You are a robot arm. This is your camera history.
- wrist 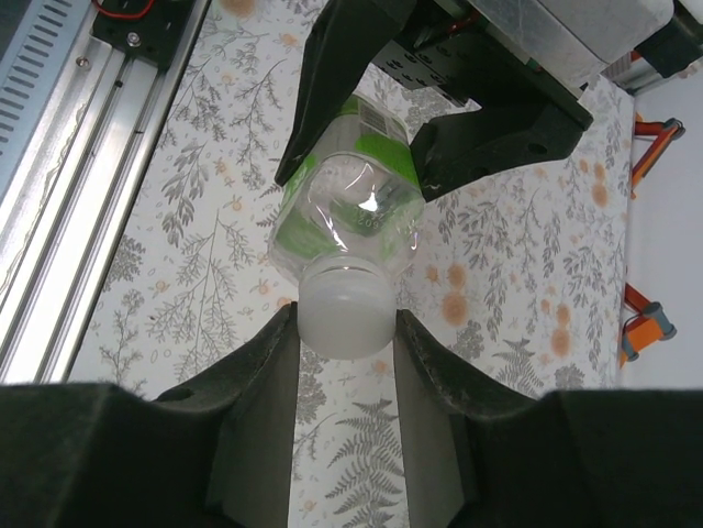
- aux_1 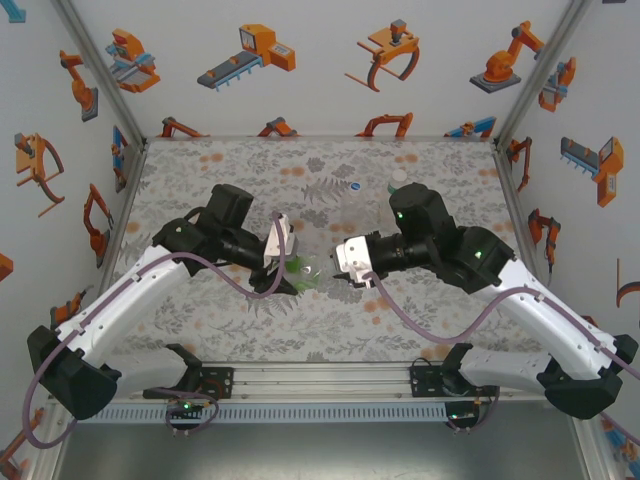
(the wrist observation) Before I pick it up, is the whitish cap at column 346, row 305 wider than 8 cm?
no
